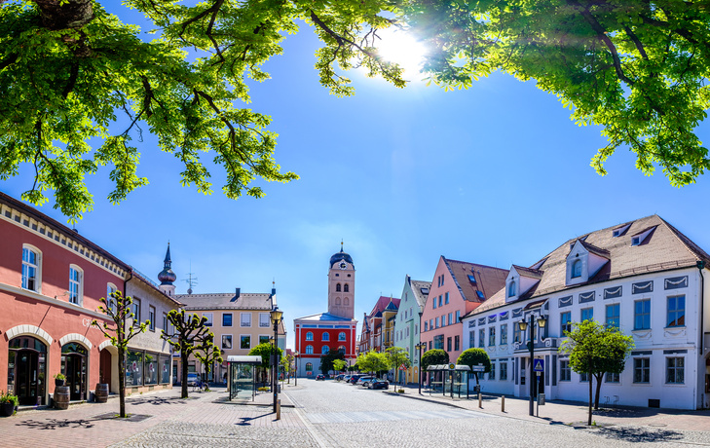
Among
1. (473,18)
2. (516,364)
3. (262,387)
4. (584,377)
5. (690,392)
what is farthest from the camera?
(262,387)

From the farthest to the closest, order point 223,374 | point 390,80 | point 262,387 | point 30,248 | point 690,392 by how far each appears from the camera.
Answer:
point 223,374, point 262,387, point 690,392, point 30,248, point 390,80

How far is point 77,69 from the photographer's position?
779cm

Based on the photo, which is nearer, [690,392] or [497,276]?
[690,392]

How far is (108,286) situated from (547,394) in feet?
83.7

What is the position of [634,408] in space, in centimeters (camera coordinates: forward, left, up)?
(2731, -1295, -855)

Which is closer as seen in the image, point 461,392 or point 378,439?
point 378,439

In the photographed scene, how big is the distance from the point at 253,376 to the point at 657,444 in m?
27.1

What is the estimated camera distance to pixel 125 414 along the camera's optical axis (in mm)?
19500

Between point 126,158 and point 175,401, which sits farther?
point 175,401

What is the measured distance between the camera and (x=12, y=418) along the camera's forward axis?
17.8m

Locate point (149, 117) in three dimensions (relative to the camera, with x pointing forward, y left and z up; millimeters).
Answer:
(9516, 3317, 1721)

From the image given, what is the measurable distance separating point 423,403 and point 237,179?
2569 cm

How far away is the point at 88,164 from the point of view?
1031cm

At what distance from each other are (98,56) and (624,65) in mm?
6931

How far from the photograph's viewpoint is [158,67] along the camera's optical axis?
302 inches

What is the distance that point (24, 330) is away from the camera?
67.1 ft

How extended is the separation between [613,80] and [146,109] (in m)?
6.90

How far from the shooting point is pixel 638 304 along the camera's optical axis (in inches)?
1158

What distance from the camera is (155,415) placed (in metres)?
21.0

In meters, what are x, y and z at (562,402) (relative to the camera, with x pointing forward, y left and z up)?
(32.94, -11.59, -9.98)

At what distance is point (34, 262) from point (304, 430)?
39.2 feet

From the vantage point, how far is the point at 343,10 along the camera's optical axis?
720cm
